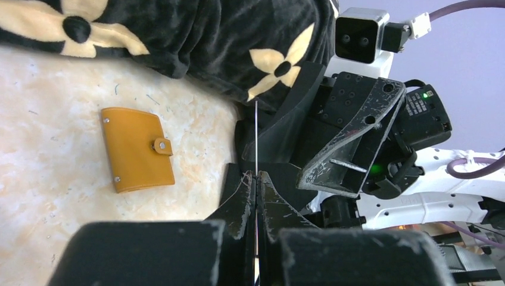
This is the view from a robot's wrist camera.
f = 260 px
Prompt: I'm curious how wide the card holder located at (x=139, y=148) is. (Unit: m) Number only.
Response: 0.077

